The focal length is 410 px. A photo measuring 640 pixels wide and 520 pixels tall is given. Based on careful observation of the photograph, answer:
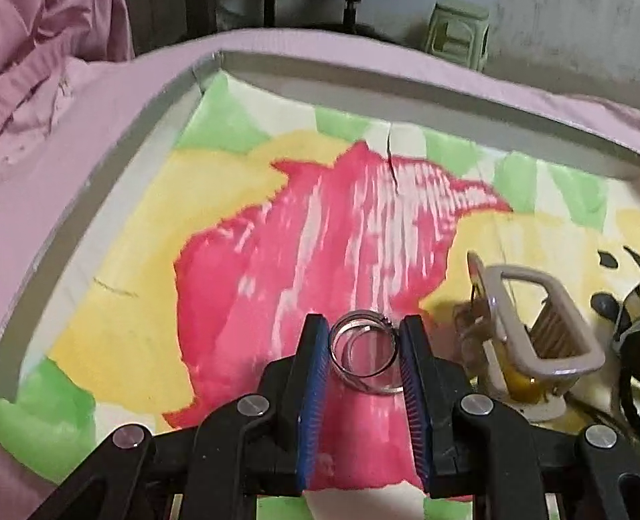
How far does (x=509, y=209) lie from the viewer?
21.9 centimetres

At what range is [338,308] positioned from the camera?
166 millimetres

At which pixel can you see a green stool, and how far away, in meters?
[460,25], 1.464 meters

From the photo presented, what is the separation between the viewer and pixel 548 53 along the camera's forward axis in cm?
174.2

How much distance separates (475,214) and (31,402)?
21.9 cm

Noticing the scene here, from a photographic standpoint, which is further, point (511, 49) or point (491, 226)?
point (511, 49)

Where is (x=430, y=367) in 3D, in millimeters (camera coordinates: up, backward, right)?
(-26, -93, 25)

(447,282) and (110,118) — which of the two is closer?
(447,282)

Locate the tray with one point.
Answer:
(55,225)

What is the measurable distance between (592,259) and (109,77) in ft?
1.310

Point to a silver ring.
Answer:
[365,353]

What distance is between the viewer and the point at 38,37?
506mm

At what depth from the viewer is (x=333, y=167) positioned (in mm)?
221

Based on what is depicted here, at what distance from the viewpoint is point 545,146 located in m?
0.256

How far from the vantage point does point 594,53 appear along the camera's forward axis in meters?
1.686

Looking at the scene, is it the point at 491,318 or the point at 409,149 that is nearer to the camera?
the point at 491,318

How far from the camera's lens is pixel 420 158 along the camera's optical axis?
0.238m

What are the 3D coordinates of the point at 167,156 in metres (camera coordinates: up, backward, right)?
(0.053, -0.207, -0.083)

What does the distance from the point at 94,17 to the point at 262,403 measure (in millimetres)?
831

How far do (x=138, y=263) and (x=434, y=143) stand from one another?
0.623ft
